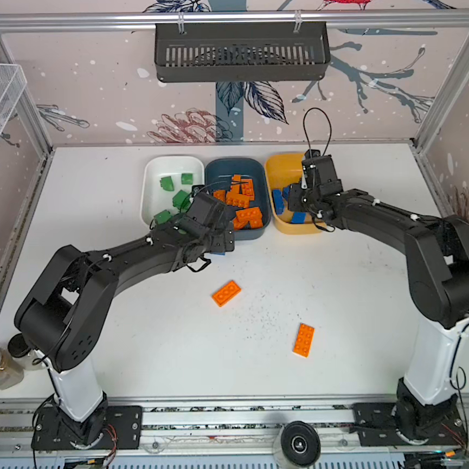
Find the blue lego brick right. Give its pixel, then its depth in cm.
(279, 212), 105.4 cm
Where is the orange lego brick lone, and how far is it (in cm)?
(305, 334), 85.6 cm
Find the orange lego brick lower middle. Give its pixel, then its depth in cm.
(252, 215), 104.1 cm
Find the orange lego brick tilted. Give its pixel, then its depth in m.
(230, 290), 0.920 m
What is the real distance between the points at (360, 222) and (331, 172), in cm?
14.6
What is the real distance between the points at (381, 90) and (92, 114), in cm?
85.8
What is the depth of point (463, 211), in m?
1.06
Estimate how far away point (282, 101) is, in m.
1.18
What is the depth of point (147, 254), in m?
0.59
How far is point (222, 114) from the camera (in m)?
1.20
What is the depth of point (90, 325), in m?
0.47
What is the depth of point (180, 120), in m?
1.22
